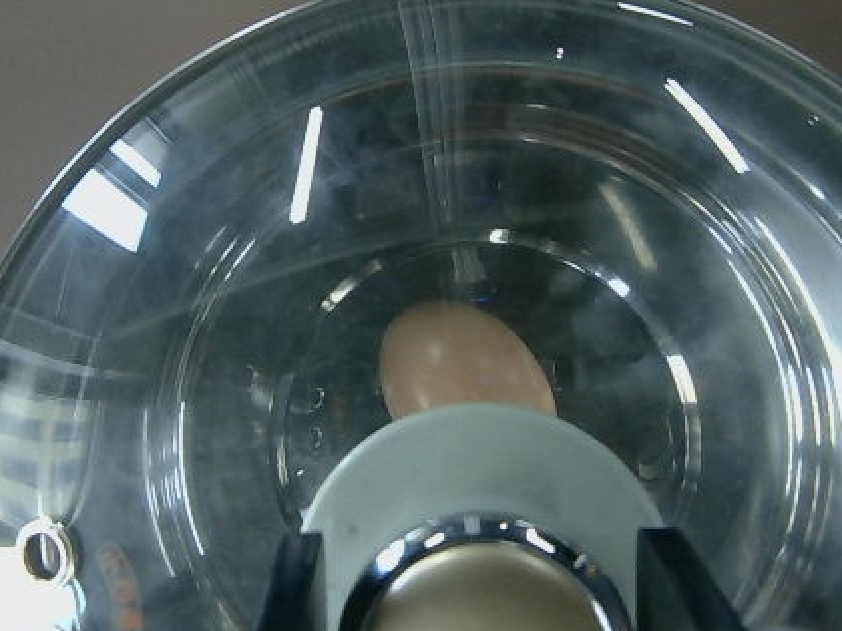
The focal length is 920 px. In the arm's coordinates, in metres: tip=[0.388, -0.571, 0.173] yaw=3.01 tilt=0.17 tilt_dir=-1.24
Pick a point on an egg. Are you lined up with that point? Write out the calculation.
Egg: at (450, 355)
Where the gripper would land: (478, 580)
Offset right in the image ~ -0.007 m
Offset up in the image ~ 0.033 m
Image right, in the arm's axes = (cos(yaw), sin(yaw)) = (cos(3.01), sin(3.01)) = (-0.991, 0.131)
Image up, in the arm's axes = (-sin(yaw), cos(yaw)) = (-0.131, -0.991)
Move = offset right * image right + offset up * image up = -0.007 * (-0.991, 0.131) + 0.033 * (-0.131, -0.991) = (0.003, -0.034) m
Goal = tip + move = (0.388, -0.571) + (0.003, -0.034) = (0.391, -0.605) m
Length of the move = sqrt(0.003**2 + (-0.034)**2) = 0.034 m
Lined up (within 0.02 m)? 0.034 >= 0.02, so no
